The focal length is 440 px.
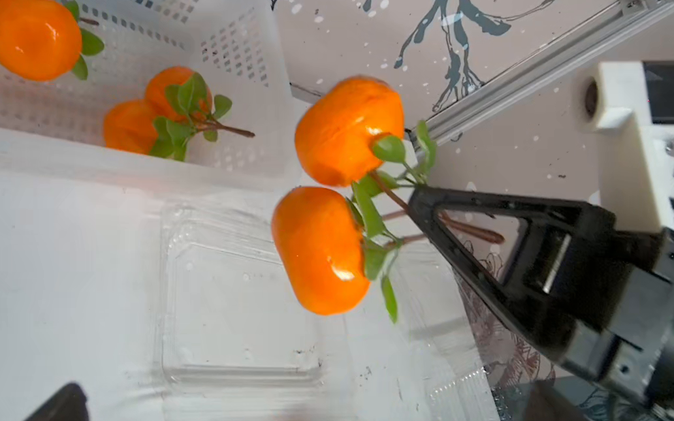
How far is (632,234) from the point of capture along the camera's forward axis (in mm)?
205

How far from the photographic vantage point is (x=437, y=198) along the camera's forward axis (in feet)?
0.761

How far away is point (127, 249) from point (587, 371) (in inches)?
12.59

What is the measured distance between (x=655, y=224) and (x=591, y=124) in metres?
0.051

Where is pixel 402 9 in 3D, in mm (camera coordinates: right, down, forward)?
(87, -258, 580)

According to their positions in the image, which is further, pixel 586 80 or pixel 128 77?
pixel 128 77

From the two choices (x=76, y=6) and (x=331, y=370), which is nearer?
(x=76, y=6)

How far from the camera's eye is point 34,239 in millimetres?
307

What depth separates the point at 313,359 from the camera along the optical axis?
47.0cm

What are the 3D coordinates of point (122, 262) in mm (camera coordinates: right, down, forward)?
(-175, 38, 351)

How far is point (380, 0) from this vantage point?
554 millimetres

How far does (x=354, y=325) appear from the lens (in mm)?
532

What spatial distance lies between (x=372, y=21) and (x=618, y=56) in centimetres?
38.7

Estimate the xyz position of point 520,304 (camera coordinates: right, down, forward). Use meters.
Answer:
(0.084, 0.039, 0.219)

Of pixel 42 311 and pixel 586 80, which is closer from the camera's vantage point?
pixel 586 80

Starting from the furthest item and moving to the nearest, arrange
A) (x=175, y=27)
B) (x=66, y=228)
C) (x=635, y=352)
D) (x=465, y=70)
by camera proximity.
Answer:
1. (x=465, y=70)
2. (x=175, y=27)
3. (x=66, y=228)
4. (x=635, y=352)

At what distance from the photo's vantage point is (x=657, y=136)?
21.5 cm

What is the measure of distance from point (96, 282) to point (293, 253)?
19.8 cm

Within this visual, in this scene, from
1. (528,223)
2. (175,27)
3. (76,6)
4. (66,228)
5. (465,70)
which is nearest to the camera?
(528,223)

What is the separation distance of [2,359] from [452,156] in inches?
29.34

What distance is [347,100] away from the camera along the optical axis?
0.749 ft

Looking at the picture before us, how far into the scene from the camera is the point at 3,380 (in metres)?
0.272

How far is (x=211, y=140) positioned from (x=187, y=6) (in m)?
0.159
